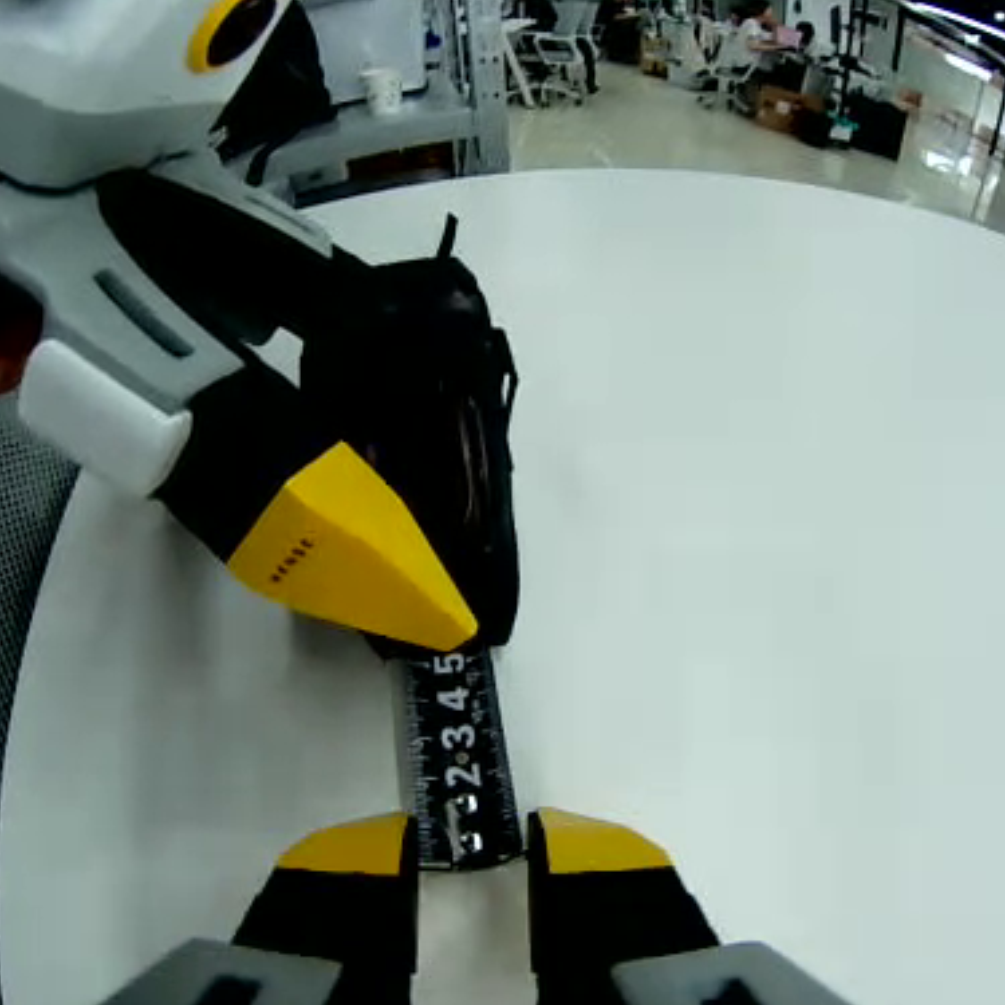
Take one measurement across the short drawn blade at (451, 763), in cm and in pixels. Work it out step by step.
Real size ≈ 2.4 cm
Opposite edges: (410, 770), (508, 755)
Size in the image = √((508 − 410)² + (770 − 755)²) = 99 px
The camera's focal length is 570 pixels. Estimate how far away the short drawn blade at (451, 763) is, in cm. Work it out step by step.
Distance from the camera = focal length × real size ÷ size in the image = 570 × 2.4 ÷ 99 = 13.8 cm
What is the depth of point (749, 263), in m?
0.283
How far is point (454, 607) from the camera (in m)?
0.113
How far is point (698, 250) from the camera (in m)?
0.293
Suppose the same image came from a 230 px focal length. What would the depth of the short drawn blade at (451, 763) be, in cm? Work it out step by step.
Distance from the camera = focal length × real size ÷ size in the image = 230 × 2.4 ÷ 99 = 5.6 cm
